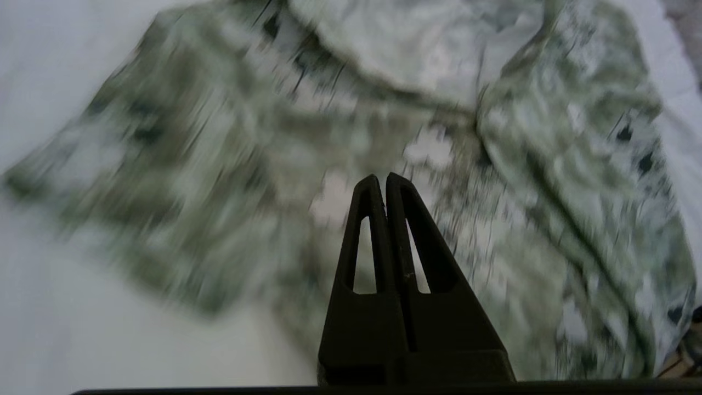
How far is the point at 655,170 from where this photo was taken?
1.337ft

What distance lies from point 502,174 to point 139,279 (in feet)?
1.036

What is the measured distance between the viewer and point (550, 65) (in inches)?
15.95

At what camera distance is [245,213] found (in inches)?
10.06

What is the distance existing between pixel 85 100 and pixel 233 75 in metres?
0.101

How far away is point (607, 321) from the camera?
34.0 centimetres

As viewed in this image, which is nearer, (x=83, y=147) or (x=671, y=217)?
(x=83, y=147)

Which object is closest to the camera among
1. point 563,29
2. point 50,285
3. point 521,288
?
point 50,285

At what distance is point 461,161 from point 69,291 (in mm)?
318

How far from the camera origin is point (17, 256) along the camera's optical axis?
212 mm

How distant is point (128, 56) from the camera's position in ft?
0.833

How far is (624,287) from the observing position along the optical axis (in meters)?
0.349

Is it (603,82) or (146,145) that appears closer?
(146,145)

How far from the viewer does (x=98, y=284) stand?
0.728ft

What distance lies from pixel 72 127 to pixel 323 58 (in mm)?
190

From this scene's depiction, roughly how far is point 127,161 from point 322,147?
0.461ft

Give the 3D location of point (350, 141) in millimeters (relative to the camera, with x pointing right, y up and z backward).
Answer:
(-3, 52, -302)

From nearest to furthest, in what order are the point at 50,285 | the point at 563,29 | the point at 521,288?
the point at 50,285, the point at 521,288, the point at 563,29

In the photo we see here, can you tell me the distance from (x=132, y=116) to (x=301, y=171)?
12.5cm

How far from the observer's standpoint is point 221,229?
0.808 feet

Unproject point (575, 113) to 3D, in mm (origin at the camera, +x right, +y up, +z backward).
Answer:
(250, 101, -402)

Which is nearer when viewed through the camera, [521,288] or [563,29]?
[521,288]

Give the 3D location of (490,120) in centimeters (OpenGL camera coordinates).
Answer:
(13.4, 8.1, -35.1)
